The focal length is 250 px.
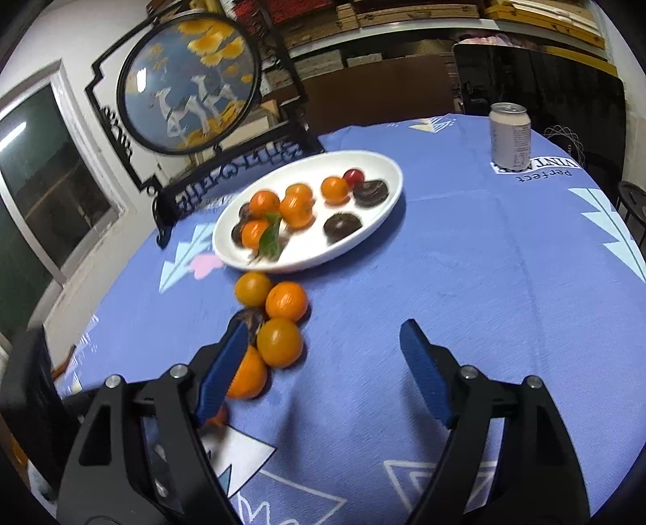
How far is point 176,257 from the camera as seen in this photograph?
376 mm

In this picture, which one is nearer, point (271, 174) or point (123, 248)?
point (271, 174)

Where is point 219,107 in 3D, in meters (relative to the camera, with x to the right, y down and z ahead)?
(-0.196, -0.283, 0.378)

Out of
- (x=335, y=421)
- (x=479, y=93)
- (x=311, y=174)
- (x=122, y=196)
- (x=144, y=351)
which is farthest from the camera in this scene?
(x=122, y=196)

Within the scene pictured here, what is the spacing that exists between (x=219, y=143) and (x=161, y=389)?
0.475 m

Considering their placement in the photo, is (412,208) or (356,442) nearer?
(356,442)

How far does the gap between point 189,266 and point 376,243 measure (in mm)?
278

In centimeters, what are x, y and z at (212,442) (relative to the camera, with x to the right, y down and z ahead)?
(-9.2, 15.4, 14.6)

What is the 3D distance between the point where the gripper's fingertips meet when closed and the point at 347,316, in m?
0.077

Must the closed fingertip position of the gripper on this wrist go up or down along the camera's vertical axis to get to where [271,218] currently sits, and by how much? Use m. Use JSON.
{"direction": "up", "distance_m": 0.079}

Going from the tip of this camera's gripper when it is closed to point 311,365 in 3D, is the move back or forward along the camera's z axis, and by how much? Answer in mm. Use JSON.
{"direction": "forward", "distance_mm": 50}

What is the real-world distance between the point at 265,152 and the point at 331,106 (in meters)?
0.753

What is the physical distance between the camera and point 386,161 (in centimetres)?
30.6

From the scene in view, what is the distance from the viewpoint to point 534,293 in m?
0.146

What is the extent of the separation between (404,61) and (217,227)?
3.304 ft

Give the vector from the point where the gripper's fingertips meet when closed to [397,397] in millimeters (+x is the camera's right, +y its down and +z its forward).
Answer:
(49, 58, 12)

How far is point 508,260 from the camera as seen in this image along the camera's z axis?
0.179m

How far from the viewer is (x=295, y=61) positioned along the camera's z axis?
912mm

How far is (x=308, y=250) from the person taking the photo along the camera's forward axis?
27.0cm

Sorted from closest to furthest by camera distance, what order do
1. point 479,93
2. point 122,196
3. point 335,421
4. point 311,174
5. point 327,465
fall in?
point 327,465, point 335,421, point 311,174, point 479,93, point 122,196

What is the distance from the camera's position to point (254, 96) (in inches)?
14.96

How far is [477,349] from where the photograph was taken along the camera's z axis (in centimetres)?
14.2

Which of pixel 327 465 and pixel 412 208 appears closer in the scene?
pixel 327 465

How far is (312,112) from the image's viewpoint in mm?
1057

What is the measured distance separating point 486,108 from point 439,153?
2.468 feet

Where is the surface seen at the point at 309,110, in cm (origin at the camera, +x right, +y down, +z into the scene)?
(-6.7, -70.9, 105.1)

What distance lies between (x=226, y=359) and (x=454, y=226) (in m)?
0.239
